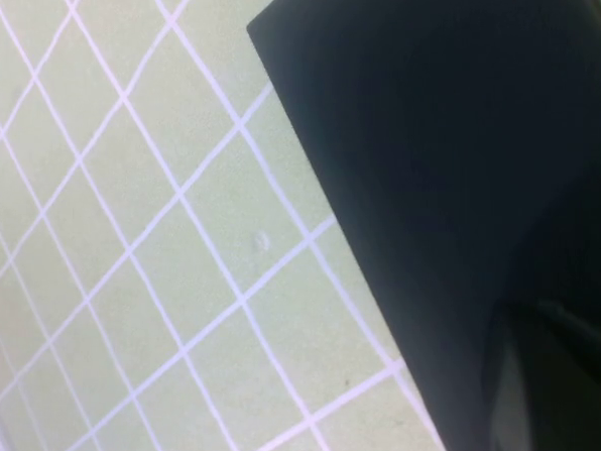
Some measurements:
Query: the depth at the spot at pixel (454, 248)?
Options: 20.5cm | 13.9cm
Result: 13.9cm
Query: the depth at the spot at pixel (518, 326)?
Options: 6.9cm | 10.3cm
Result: 10.3cm
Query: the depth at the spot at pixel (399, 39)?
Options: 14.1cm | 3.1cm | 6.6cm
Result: 14.1cm
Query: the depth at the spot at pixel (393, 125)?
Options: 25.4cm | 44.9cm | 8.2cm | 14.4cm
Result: 14.4cm
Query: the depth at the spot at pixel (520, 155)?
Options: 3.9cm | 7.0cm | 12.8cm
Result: 12.8cm
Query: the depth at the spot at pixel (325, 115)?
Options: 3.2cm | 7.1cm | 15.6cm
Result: 15.6cm
